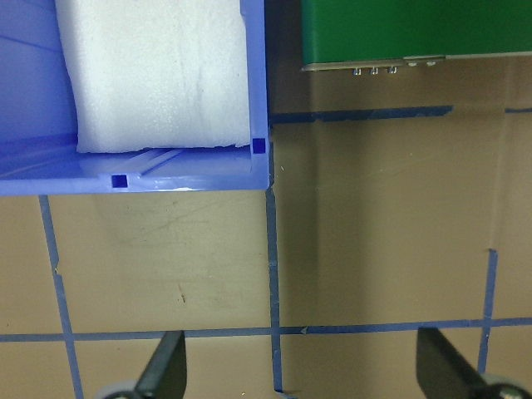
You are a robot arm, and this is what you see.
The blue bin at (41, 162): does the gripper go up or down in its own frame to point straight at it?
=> Up.
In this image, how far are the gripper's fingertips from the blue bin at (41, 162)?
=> 10.5in.
